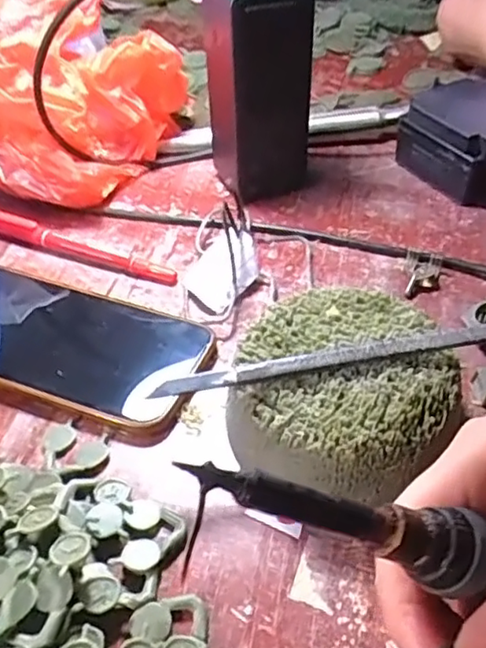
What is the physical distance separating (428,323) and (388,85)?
356 mm

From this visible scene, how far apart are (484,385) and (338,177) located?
0.733ft

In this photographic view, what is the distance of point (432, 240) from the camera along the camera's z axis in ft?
1.353

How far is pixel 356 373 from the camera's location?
26.8 cm

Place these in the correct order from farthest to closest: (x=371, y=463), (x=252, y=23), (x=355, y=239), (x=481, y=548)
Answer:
1. (x=355, y=239)
2. (x=252, y=23)
3. (x=371, y=463)
4. (x=481, y=548)

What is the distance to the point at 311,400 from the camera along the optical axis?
0.262m

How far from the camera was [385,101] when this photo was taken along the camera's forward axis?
563mm

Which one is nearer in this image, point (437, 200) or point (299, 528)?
point (299, 528)

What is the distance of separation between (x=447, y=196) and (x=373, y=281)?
0.363 ft

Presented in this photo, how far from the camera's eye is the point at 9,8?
443mm

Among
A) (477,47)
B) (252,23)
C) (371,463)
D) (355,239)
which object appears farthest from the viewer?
(477,47)

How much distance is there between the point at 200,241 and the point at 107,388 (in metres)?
0.136

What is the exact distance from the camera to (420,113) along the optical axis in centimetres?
44.6

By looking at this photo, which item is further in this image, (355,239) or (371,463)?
(355,239)

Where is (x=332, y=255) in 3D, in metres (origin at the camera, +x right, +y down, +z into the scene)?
(0.058, -0.043, 0.405)

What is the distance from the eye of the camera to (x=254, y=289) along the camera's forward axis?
1.250 feet

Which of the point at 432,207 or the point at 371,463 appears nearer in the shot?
the point at 371,463

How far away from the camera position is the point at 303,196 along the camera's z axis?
452 millimetres

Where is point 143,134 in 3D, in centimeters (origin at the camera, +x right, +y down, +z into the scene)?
(-7.0, -13.4, 47.0)

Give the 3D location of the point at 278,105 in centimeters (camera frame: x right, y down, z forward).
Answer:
(2.4, -14.1, 42.3)

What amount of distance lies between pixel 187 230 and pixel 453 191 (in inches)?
7.38

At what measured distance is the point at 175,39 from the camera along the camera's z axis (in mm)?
691

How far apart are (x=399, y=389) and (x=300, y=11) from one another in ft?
0.789
